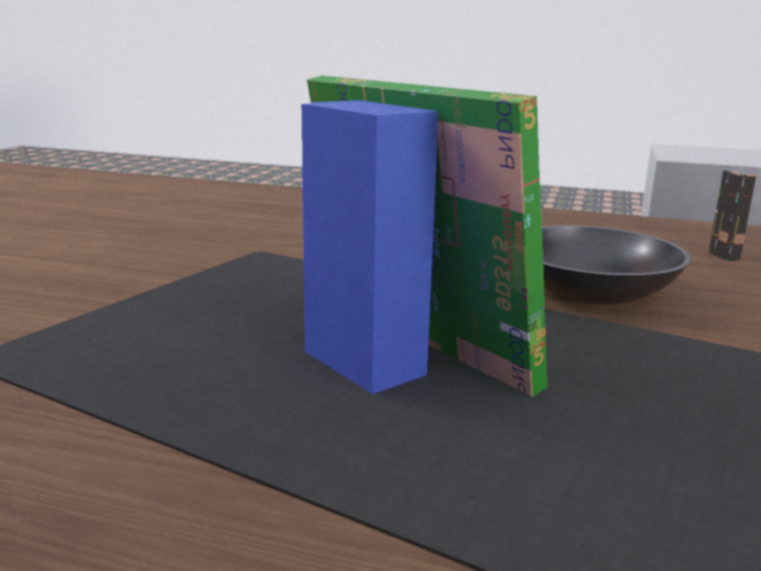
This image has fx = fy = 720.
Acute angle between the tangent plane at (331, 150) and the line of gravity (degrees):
0
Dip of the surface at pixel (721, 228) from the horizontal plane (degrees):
90
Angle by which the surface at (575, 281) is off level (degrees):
59
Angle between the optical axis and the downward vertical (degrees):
71
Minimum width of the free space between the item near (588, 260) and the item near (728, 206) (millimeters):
99
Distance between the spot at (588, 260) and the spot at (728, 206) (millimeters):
140
